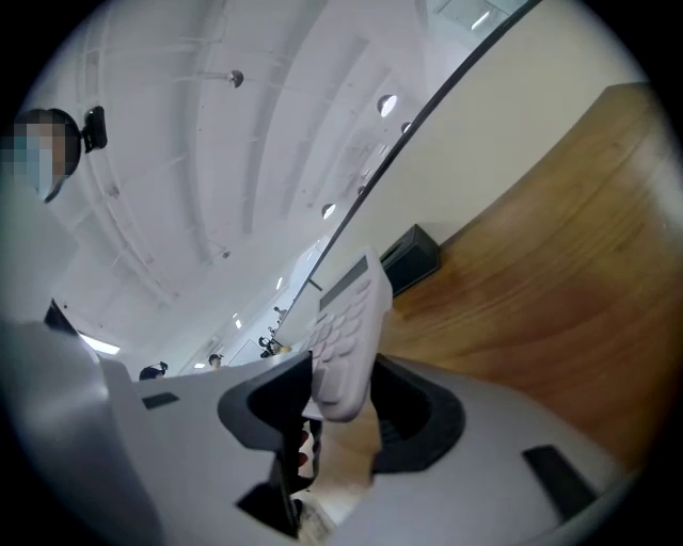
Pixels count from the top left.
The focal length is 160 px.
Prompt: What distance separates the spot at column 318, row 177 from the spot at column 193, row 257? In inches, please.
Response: 149.7 inches.

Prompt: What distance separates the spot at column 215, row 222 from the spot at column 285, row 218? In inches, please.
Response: 79.7 inches.

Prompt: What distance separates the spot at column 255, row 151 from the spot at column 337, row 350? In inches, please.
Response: 144.1 inches.

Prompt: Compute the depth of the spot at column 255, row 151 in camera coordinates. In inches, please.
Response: 94.1 inches.

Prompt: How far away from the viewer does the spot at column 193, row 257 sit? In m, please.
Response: 2.783 meters.

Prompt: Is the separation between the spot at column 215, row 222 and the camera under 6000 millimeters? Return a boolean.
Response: True

